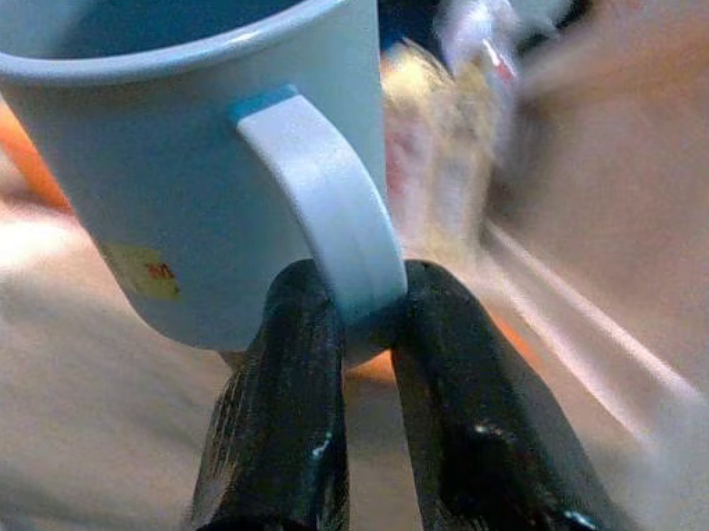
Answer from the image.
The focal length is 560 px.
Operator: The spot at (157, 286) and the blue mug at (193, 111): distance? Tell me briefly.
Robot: approx 5.4 cm
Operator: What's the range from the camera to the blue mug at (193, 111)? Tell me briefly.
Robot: I'd say 8.7 cm.
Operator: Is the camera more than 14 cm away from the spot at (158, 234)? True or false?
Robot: False.
